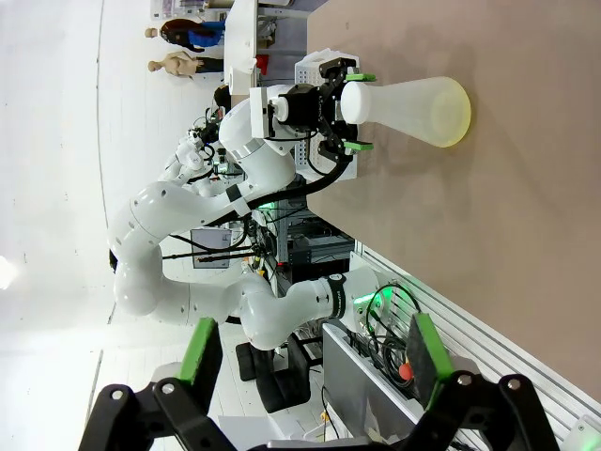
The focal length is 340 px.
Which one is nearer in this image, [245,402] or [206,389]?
[206,389]

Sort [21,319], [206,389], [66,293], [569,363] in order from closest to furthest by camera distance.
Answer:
1. [206,389]
2. [569,363]
3. [21,319]
4. [66,293]

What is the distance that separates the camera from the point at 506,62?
33.3cm

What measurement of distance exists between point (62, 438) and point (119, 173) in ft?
11.865

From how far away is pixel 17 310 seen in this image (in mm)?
3845

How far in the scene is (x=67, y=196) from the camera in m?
4.161

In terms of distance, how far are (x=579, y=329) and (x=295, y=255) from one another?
1.886 m

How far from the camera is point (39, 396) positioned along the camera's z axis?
2502 millimetres

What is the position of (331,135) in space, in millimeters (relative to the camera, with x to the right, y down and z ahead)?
(45, -141, 488)

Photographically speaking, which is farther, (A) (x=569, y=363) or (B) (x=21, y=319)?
(B) (x=21, y=319)

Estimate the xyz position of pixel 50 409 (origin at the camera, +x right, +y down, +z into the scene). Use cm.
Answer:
(-251.4, 178.1, 237.4)

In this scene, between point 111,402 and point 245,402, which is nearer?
point 111,402

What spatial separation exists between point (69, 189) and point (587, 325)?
5.431 m

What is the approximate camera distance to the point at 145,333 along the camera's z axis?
3.859 metres

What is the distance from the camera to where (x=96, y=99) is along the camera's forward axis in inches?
158.51

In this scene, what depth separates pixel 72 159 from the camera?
4.085 m

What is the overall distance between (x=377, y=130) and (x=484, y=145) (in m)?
0.271

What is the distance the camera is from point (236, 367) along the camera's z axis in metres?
3.266

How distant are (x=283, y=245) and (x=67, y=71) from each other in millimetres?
4481

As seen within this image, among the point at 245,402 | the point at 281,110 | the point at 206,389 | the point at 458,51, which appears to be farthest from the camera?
the point at 245,402

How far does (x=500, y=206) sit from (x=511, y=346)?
0.286 m

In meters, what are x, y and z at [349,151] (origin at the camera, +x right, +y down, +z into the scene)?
(0.070, -0.115, 0.481)

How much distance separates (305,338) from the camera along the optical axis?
3328mm
